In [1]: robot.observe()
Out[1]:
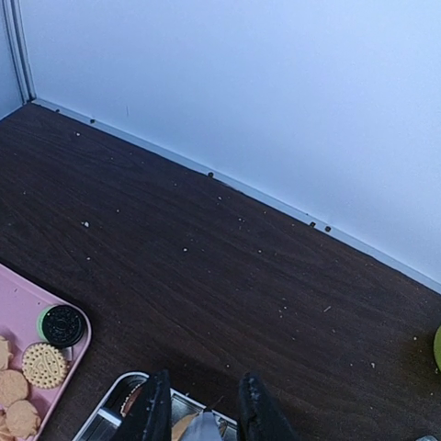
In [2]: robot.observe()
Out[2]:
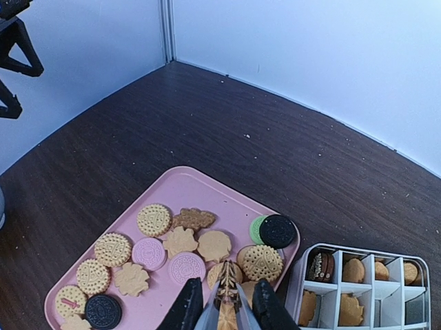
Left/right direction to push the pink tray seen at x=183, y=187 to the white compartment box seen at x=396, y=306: right.
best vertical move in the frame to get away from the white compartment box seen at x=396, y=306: up
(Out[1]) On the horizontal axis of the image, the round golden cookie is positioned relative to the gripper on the left.
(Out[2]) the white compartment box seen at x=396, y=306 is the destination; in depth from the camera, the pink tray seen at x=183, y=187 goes closer
